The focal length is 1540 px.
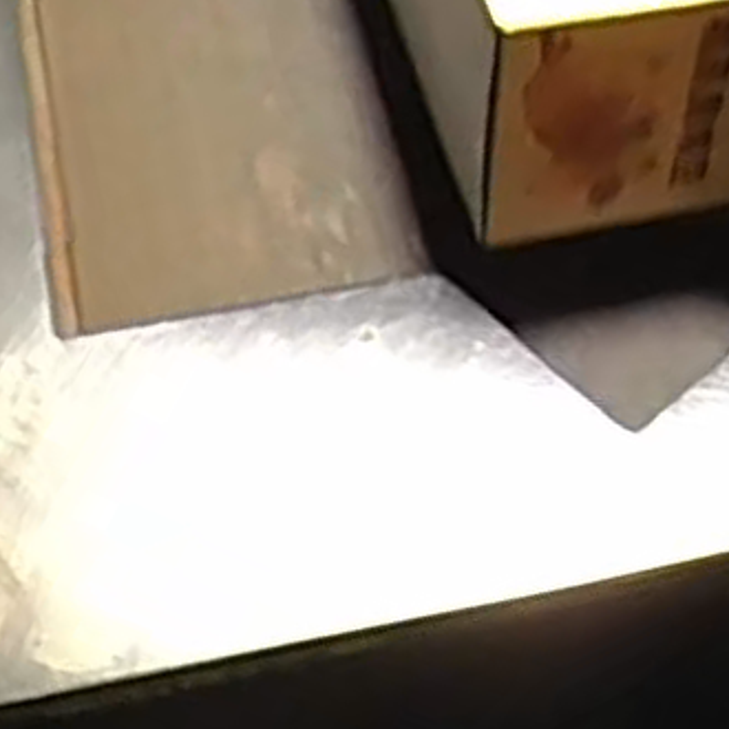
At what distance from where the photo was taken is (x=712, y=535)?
1.899ft

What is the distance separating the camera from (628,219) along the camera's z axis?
0.646 m

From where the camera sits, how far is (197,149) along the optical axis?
0.739m

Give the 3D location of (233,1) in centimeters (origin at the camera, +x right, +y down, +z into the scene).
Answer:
(-6.6, -18.5, 79.3)

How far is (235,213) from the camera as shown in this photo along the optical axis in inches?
28.06

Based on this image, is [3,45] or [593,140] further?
[3,45]

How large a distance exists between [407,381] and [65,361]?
14.0 cm

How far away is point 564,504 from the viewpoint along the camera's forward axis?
0.592 meters

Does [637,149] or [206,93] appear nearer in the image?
[637,149]

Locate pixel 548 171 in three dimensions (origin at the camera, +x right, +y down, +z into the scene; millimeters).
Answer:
(74, -77, 611)

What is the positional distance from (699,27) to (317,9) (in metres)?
0.265

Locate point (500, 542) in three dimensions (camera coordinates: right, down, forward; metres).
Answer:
(0.052, 0.068, 0.587)

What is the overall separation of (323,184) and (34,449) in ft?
0.619

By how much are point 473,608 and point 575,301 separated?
170mm

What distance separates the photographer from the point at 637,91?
577 mm

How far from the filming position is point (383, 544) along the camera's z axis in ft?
1.963

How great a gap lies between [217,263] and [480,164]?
0.458 feet

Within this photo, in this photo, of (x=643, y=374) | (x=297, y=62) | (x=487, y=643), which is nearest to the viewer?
(x=487, y=643)

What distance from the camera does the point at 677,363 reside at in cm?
65.6

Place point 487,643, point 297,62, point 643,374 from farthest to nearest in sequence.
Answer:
point 297,62 → point 643,374 → point 487,643

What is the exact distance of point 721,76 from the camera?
0.579m

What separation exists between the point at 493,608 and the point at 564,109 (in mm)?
191

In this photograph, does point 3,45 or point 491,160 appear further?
point 3,45
